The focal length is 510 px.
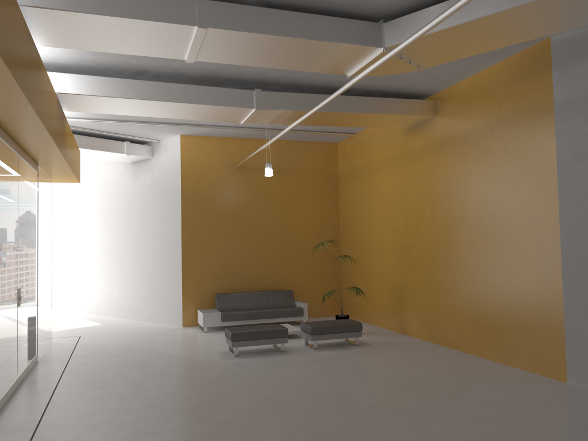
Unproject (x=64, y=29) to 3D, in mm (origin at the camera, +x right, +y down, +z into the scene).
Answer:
(-2368, -1971, 5258)

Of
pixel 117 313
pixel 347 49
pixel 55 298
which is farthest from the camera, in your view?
pixel 55 298

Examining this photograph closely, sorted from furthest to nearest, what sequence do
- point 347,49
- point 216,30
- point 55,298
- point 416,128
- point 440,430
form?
point 55,298 > point 416,128 > point 347,49 > point 216,30 > point 440,430

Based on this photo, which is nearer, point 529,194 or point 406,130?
point 529,194

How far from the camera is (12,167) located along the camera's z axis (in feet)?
21.8

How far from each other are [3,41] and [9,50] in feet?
0.76

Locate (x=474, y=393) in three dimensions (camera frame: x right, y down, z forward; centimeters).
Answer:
(217, 208, 613)

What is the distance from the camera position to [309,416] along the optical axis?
5.46 m

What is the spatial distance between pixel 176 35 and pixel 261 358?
16.9 ft

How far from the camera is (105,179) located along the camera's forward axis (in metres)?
14.3

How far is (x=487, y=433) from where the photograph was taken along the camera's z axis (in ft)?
15.9

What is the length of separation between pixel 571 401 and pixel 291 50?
5131mm

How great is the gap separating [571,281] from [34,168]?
811cm

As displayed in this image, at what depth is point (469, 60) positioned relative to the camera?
7518 mm

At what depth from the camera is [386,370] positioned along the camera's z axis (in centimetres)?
737

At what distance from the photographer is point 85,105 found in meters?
7.82

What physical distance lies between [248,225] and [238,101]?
4.86 m

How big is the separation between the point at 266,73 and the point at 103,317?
9059 millimetres

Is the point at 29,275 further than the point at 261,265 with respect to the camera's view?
No

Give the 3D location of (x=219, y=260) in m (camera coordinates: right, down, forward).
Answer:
(-1.79, 0.97, 12.16)

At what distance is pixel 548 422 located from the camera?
5.10 m

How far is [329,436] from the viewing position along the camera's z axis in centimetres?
487

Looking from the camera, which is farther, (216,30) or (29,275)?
(29,275)
